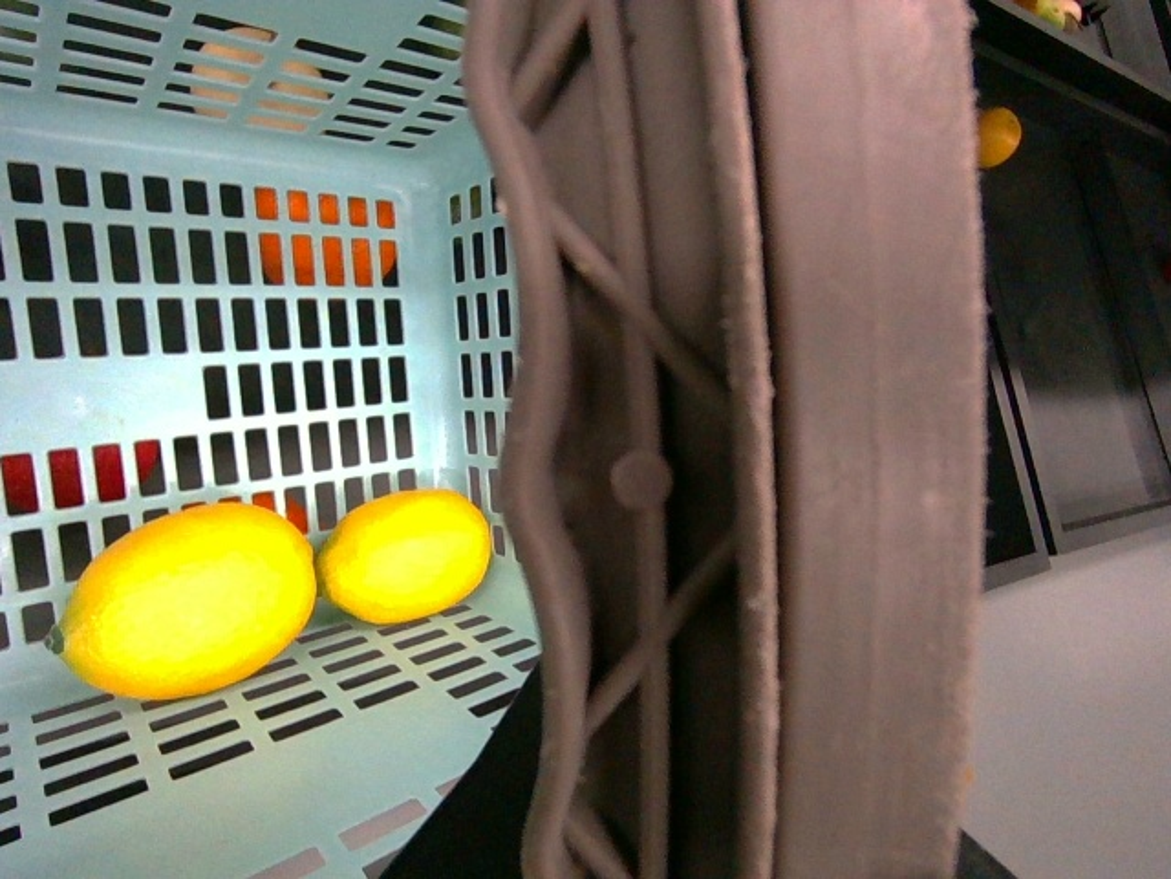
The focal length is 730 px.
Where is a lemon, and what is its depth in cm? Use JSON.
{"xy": [408, 553], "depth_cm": 29.9}
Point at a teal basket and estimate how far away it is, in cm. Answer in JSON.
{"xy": [258, 297], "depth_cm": 30.6}
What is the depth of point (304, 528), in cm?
31.8
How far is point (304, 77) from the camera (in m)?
0.245
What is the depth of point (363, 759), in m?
0.234
